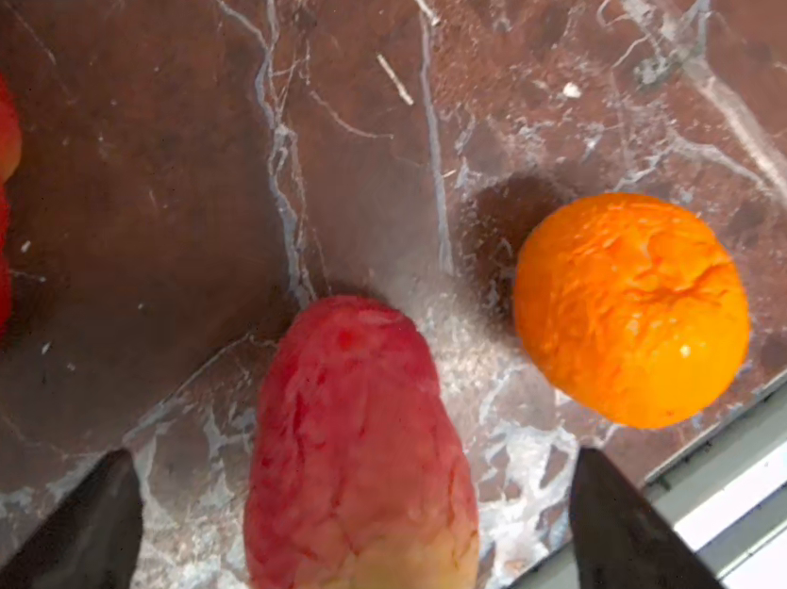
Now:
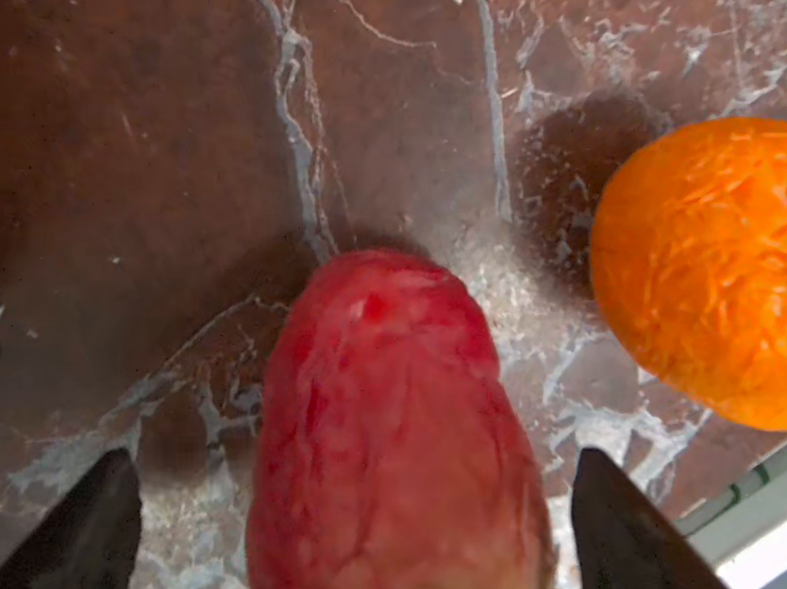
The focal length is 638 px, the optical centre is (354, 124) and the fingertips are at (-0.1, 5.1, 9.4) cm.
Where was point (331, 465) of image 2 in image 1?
[311, 452]
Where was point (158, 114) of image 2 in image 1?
[176, 190]
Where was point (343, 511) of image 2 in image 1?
[320, 485]
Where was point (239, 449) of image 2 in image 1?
[234, 462]
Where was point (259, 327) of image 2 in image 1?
[253, 361]
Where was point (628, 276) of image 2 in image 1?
[536, 310]
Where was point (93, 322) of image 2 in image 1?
[121, 357]
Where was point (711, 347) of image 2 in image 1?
[593, 360]
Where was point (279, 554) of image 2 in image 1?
[271, 523]
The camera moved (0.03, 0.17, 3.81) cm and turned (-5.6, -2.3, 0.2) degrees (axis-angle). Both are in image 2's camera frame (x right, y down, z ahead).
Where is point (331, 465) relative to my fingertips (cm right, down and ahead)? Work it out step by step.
Match in image 1: (311, 452)
Lens distortion: small
Without the rotation = (311, 452) rotated by (5.6, 2.3, -0.2) degrees = (339, 376)
Disparity in y = 376 - 465 = -89 px
Pixels from centre = 376 - 124 = 252 px
Depth = (focal length · move down - pixels from centre · move ahead) / disparity = (638 · 0.17 - 252 · 3.81) / (-89) = (108.46 - 960.12) / (-89) = -851.66 / (-89) = 9.6 cm
Right of the camera ≈ -0.3 cm
Down from the camera ≈ 4.8 cm
From the fingertips = (right, down, depth) - fingertips = (-0.3, 4.8, 9.6) - (-0.1, 5.1, 9.4) = (-0.2, -0.3, 0.2) cm
Between the fingers? yes
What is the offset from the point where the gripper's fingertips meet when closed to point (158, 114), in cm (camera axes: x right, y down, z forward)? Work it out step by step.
Match in image 1: (176, 190)
Lens distortion: small
Without the rotation = (176, 190) rotated by (5.6, 2.3, -0.2) degrees = (204, 128)
Disparity in x = 204 - 158 = 46 px
Pixels from centre = 204 - 354 = -150 px
Depth = (focal length · move right - pixels from centre · move ahead) / disparity = (638 · 0.03 - (-150) · 3.81) / 46 = (19.14 - (-571.5)) / 46 = 590.64 / 46 = 12.8 cm
Right of the camera = (x - centre x) · depth / focal length = (158 - 354) · 12.8 / 638 = -3.9 cm
Down from the camera = (y - centre y) · depth / focal length = (114 - 124) · 12.8 / 638 = -0.2 cm
From the fingertips = (right, down, depth) - fingertips = (-3.9, -0.2, 12.8) - (-0.1, 5.1, 9.4) = (-3.8, -5.3, 3.4) cm
Between the fingers? no
